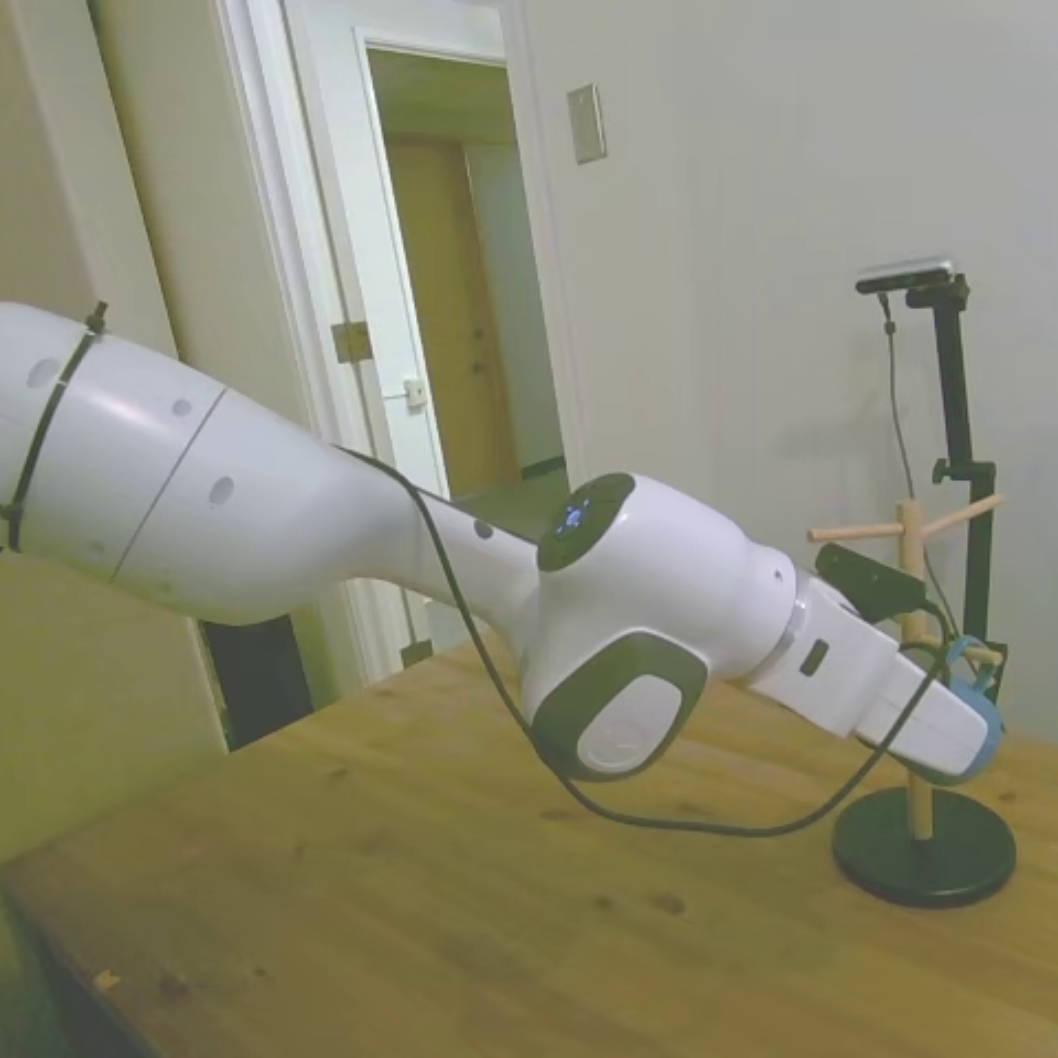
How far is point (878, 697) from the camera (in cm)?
47.6
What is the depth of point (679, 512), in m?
0.47
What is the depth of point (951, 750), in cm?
47.9
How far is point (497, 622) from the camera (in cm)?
55.7
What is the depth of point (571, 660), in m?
0.47
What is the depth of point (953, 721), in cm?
47.6
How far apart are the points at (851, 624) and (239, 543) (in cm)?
31.5
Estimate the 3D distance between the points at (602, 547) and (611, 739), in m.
0.10
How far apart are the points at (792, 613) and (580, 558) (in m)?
0.13
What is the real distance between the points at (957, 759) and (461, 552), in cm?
31.6
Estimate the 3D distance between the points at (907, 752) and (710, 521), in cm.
16.6
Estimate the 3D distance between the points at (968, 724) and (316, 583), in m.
0.35
